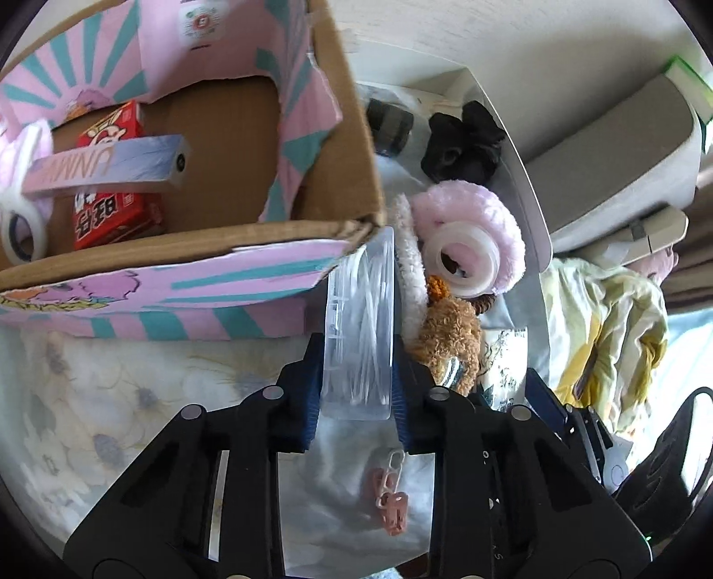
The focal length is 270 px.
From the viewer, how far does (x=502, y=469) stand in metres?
0.055

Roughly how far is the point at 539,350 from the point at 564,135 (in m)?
0.343

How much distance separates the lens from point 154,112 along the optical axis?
151 millimetres

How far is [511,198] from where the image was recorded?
19.9 centimetres

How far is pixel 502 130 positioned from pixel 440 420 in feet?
0.724

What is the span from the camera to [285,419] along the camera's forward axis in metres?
0.071

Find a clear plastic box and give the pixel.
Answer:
(361, 329)

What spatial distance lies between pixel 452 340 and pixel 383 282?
1.72 inches

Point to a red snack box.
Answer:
(111,214)

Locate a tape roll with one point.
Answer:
[19,232]

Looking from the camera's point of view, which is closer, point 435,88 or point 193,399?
point 193,399

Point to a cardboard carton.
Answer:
[356, 147]

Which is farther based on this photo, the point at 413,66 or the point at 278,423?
the point at 413,66

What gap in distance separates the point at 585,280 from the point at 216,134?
73.8 cm

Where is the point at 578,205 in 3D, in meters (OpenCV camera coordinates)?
(0.339, -0.111, 0.305)

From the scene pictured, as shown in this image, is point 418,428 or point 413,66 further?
point 413,66

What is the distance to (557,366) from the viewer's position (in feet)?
1.302

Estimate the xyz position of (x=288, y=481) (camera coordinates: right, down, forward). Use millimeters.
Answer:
(-41, 124, 129)

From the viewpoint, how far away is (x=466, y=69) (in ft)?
0.658

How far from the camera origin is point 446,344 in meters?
0.120

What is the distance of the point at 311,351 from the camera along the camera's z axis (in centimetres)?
10.4
